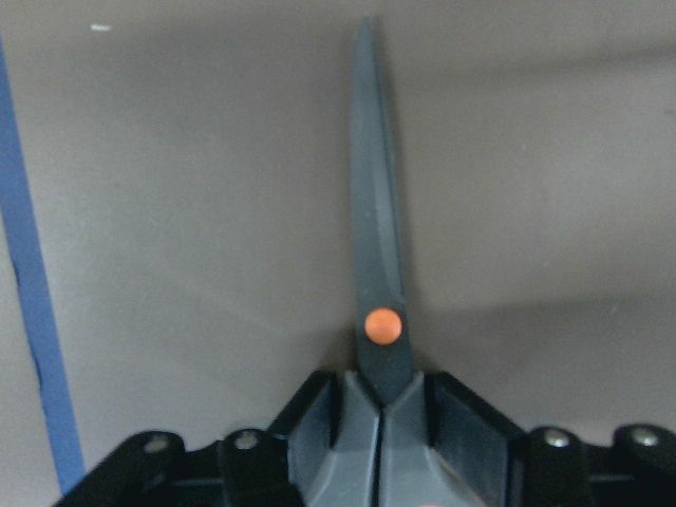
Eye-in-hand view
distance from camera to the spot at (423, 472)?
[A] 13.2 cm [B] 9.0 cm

A

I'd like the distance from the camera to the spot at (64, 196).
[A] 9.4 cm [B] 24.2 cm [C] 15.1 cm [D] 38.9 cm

C

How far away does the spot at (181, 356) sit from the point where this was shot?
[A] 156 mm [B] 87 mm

A

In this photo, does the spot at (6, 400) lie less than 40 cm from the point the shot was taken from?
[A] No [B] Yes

B

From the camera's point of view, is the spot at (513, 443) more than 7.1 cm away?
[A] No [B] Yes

B

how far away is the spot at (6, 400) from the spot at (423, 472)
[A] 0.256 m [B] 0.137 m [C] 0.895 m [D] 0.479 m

B

